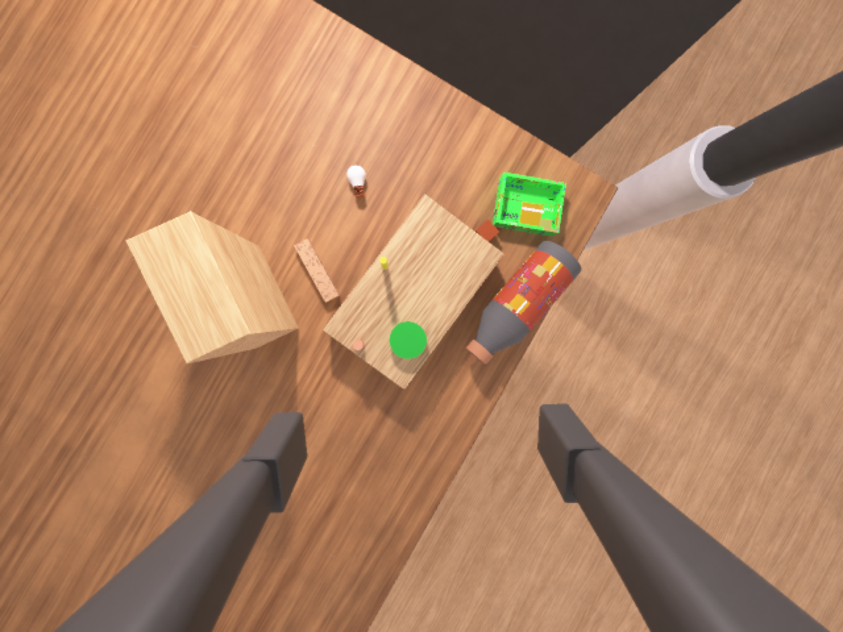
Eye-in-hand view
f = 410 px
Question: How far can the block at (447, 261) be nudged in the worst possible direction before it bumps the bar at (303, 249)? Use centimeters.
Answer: ~1.4 cm

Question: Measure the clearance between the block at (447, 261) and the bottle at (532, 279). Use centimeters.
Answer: ~2.2 cm

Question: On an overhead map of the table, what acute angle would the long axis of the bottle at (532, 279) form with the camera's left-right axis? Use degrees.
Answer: ~49°

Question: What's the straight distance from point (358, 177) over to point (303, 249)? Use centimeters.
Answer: ~10.6 cm

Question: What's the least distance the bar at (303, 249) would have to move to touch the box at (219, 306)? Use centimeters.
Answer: ~3.9 cm

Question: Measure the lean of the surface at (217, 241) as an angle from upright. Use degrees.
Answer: ~0°

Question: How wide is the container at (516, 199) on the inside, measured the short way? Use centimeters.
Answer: ~5.3 cm

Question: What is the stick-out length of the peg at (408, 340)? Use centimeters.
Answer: ~1.4 cm

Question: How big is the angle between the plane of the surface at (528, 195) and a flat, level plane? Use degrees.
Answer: ~0°

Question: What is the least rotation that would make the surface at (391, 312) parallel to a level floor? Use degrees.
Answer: ~0°

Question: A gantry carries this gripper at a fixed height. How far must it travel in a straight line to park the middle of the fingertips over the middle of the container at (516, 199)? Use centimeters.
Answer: ~23.0 cm

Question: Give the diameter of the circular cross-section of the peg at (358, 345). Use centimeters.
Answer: ~1.1 cm

